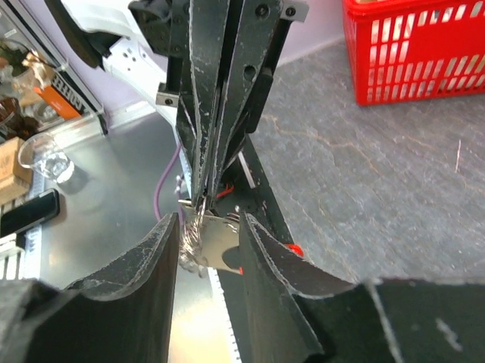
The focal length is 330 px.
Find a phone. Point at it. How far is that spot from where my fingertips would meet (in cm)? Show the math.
Where the fingertips would meet: at (208, 220), depth ≈ 14.9 cm
Phone: at (39, 209), depth ≈ 72.1 cm
Ahead = object depth − fingertip depth = 72.1 − 14.9 = 57.2 cm
Right of the fingertips ≈ -38.4 cm
Down from the fingertips ≈ 4.4 cm
Straight-line distance = √(ahead² + right² + down²) = √(57.2² + (-38.4)² + 4.4²) = 69.0 cm
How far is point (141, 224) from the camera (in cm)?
64.6
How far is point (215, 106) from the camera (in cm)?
18.6
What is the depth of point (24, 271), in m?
0.663
